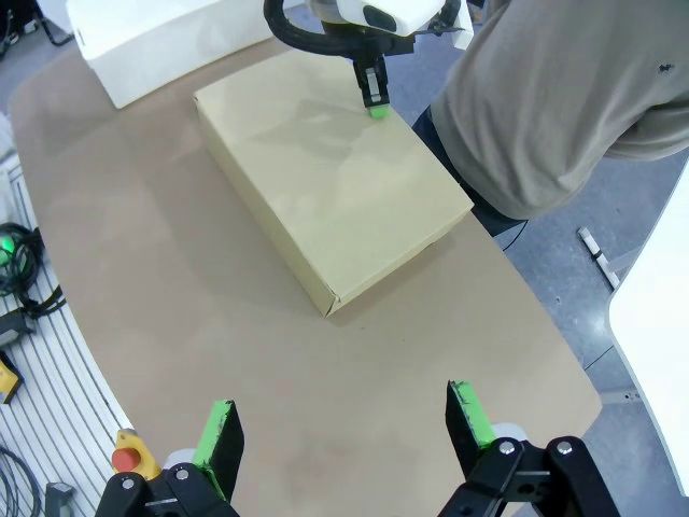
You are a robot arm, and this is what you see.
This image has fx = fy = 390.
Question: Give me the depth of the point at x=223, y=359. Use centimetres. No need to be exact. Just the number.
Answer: 49

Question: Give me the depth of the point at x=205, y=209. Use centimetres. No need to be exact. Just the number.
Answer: 55

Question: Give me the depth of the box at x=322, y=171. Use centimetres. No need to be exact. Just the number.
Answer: 42

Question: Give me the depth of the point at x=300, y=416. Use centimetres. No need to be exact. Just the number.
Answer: 47

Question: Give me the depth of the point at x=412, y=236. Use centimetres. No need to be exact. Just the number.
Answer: 40

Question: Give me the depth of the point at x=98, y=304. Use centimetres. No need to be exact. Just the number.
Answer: 51

